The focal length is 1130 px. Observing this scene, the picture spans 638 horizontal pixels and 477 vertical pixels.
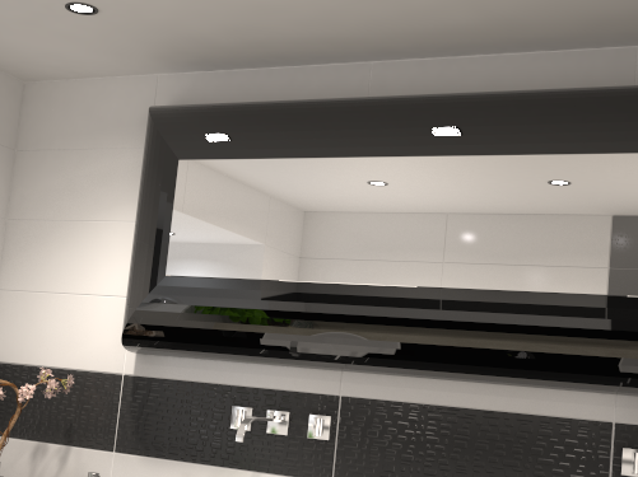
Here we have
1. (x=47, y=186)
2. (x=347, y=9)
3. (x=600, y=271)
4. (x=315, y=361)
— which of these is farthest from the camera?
(x=47, y=186)

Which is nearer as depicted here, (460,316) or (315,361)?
(460,316)

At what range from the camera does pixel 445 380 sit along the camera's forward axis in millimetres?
3521

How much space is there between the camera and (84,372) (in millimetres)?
4097

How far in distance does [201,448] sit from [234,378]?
0.88 feet

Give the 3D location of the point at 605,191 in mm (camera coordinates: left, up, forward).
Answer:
(-783, 128, 3158)

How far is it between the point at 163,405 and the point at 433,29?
1.58 m

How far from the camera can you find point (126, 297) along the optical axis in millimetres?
3852

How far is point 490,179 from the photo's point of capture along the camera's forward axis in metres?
3.30

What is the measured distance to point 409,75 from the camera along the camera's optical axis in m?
3.76

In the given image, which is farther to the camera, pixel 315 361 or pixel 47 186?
pixel 47 186

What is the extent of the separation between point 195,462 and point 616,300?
1550 mm

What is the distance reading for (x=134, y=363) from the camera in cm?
401

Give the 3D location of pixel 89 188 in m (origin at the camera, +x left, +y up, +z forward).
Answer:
(0.87, 0.19, 4.24)

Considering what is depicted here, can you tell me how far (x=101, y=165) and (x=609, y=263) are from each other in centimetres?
199

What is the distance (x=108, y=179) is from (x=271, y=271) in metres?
0.98

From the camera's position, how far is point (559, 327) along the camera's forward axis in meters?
3.16

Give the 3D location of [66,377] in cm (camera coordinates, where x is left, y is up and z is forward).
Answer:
(94, -51, 413)

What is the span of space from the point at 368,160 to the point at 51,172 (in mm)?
1462

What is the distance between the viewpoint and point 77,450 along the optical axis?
4048mm

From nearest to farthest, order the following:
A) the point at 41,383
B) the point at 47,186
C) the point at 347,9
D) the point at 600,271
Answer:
the point at 600,271
the point at 347,9
the point at 41,383
the point at 47,186

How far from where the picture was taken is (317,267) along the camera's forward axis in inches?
137

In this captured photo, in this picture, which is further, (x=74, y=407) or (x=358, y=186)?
(x=74, y=407)
